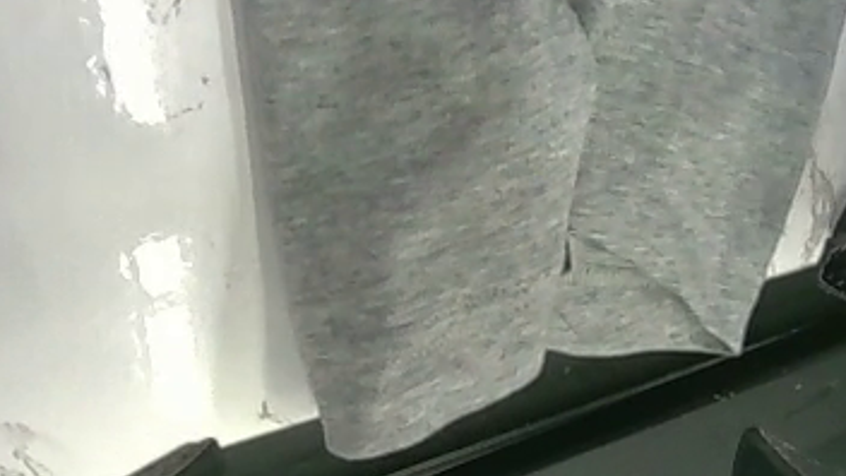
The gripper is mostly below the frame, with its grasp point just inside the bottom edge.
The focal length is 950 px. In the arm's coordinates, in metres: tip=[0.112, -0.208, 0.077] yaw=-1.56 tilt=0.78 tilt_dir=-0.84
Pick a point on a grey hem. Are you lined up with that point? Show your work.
Grey hem: at (520, 80)
Where the gripper would land if lowered vertically: (303, 349)
Error right in the image ≈ 0.052 m
Error up in the image ≈ 0.050 m
Image right, in the arm's axes = (cos(yaw), sin(yaw)) = (cos(-1.56), sin(-1.56)) = (0.011, -1.000)
Image up, in the arm's axes = (-sin(yaw), cos(yaw)) = (1.000, 0.011)
Move = error right * image right + error up * image up = 0.052 * (0.011, -1.000) + 0.050 * (1.000, 0.011) = (0.051, -0.051) m
Target = tip + move = (0.112, -0.208) + (0.051, -0.051) = (0.163, -0.259) m
Length of the move = sqrt(0.051^2 + (-0.051)^2) = 0.072 m
Lined up (within 0.02 m)? 0.072 >= 0.02, so no
